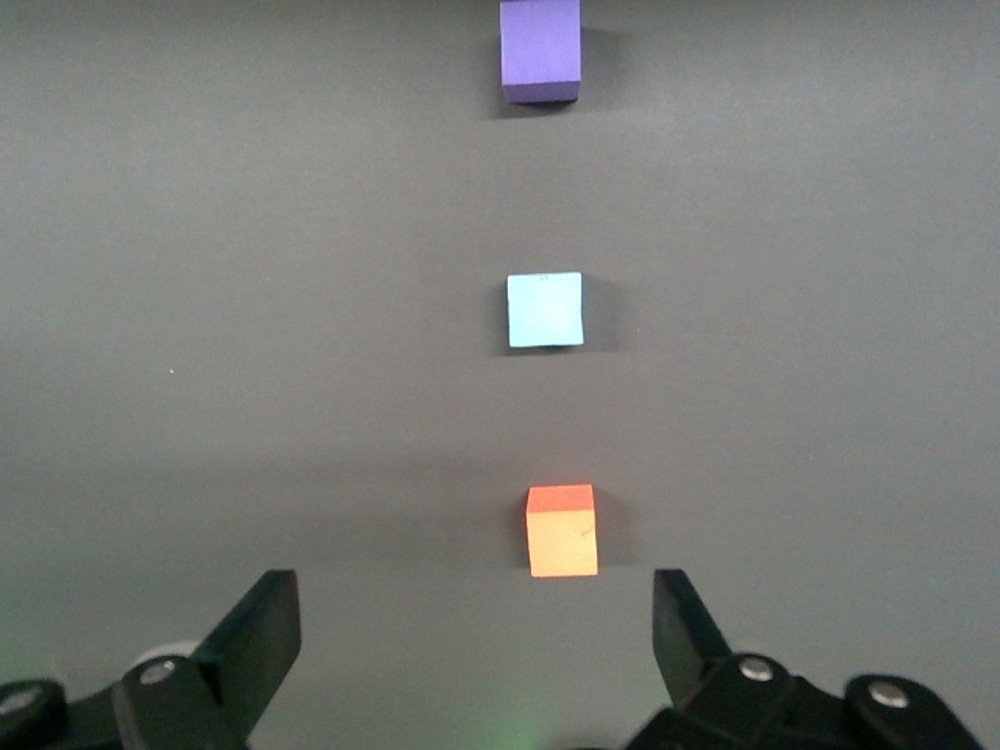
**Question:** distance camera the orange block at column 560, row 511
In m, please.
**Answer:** ~0.544 m

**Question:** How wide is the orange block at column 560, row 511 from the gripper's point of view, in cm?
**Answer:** ~5.9 cm

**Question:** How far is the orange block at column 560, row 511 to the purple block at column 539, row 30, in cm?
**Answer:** ~39.6 cm

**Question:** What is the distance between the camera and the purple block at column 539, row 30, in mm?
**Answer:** ~460 mm

